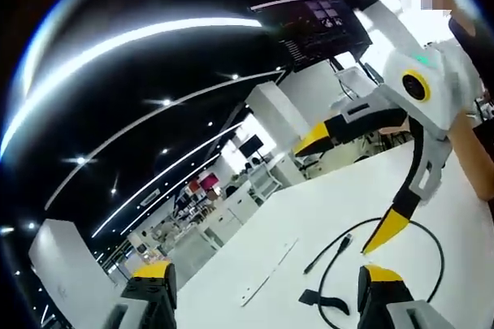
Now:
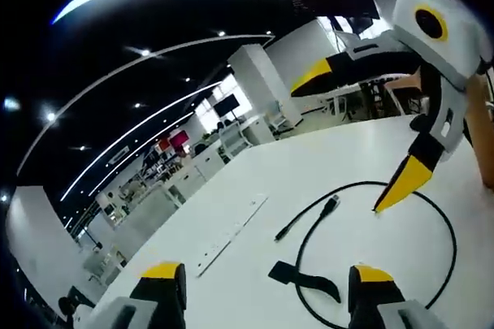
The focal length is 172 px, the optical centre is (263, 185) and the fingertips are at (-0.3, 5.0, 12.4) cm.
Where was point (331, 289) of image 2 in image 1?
[342, 306]
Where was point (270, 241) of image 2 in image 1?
[299, 275]
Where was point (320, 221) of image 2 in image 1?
[337, 256]
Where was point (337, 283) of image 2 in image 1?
[348, 302]
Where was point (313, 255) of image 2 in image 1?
[331, 283]
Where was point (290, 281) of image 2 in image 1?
[314, 302]
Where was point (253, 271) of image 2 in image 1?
[286, 298]
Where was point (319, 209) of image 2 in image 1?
[337, 247]
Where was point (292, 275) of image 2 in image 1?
[315, 299]
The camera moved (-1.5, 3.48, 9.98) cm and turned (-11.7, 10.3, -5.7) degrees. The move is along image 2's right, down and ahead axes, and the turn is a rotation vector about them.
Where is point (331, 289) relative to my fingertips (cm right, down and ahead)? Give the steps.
Match in image 1: (342, 306)
Lens distortion: too large to triangulate
Depth ≈ 17.9 cm
Right of the camera ≈ 8.6 cm
Down from the camera ≈ 13.4 cm
From the fingertips = (right, down, depth) − fingertips = (8.6, 13.4, 17.9) − (-0.3, 5.0, 12.4) = (8.9, 8.4, 5.5) cm
Between the fingers? no
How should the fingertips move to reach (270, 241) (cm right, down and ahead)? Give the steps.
Match in image 1: (299, 275)
Lens distortion: too large to triangulate
Depth ≈ 33.8 cm
Right of the camera ≈ 1.3 cm
Down from the camera ≈ 11.5 cm
From the fingertips = (right, down, depth) − fingertips = (1.3, 11.5, 33.8) − (-0.3, 5.0, 12.4) = (1.6, 6.5, 21.4) cm
Between the fingers? no
